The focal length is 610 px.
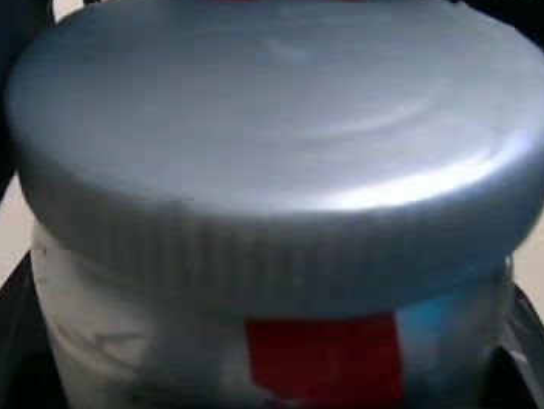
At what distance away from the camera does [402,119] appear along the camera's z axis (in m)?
0.062

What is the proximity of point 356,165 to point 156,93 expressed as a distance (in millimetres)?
23

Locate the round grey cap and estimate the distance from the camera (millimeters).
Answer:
[287, 138], 59 millimeters

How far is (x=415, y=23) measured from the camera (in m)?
0.077

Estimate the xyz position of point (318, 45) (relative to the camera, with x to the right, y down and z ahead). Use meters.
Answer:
(0.006, -0.019, 0.072)

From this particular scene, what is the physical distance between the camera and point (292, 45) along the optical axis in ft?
0.237

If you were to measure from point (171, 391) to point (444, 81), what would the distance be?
0.044 m

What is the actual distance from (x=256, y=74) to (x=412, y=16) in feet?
0.082

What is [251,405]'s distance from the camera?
0.204 ft

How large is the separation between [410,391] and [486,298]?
14 mm

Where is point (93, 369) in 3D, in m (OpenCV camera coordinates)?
(-0.020, 0.019, 0.068)

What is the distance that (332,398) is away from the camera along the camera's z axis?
0.062 meters

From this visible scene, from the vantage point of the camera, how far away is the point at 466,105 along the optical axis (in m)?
0.064

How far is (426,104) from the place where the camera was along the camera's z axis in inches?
2.52

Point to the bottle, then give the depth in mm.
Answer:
(281,338), 60 mm

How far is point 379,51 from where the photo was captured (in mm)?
72
